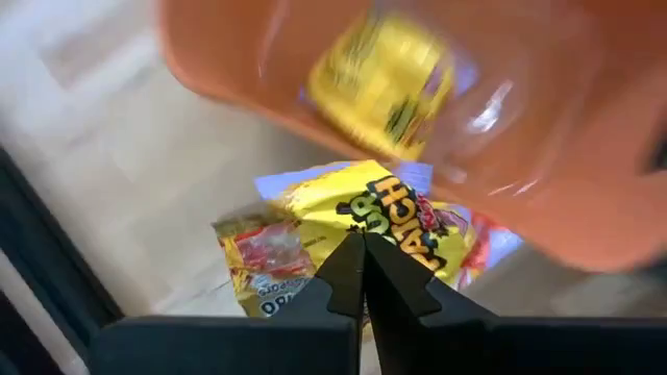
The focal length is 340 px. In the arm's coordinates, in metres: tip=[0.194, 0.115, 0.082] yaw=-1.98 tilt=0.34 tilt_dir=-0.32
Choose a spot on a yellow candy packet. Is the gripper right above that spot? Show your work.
Yellow candy packet: at (391, 220)
Where the gripper would land: (358, 221)
Offset right in the picture ≈ 0.009 m
Offset up in the picture ≈ 0.008 m
Picture right, in the arm's axes = (cos(yaw), sin(yaw)) = (cos(-1.98), sin(-1.98)) = (-0.398, -0.917)
Picture up, in the arm's axes = (-sin(yaw), cos(yaw)) = (0.917, -0.398)
Move = offset right × picture right + offset up × picture up = 0.009 × (-0.398, -0.917) + 0.008 × (0.917, -0.398) = (0.004, -0.011) m
New position = tip + move = (0.194, 0.115) + (0.004, -0.011) = (0.198, 0.104) m
Distance to move = √(0.004² + (-0.011)²) = 0.012 m
Lined up (within 0.02 m)? 0.012 < 0.02, so yes
